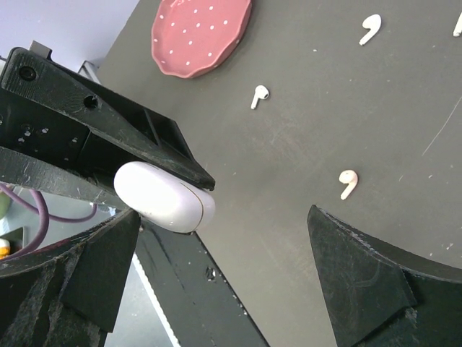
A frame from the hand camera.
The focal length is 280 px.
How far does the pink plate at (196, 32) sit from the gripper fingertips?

39.7cm.

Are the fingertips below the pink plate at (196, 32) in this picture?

Yes.

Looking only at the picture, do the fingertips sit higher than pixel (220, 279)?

Yes.

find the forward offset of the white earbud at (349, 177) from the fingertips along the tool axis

10.9cm.

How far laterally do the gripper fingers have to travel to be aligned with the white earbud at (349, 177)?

Right 12.8cm.

